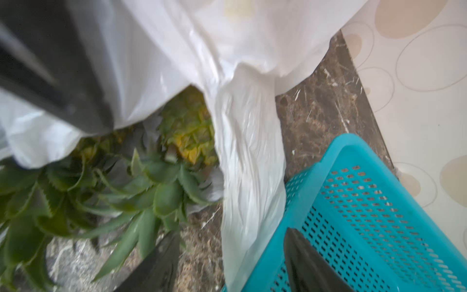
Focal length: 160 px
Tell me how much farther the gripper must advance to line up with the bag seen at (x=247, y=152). 52 millimetres.
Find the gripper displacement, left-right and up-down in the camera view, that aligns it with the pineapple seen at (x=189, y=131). Left by 40 millimetres; up by 33 millimetres.
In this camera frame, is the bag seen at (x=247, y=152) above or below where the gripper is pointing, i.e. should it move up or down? Up.
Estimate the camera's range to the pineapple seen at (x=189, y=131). 145 millimetres.
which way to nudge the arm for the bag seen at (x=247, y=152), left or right Right.
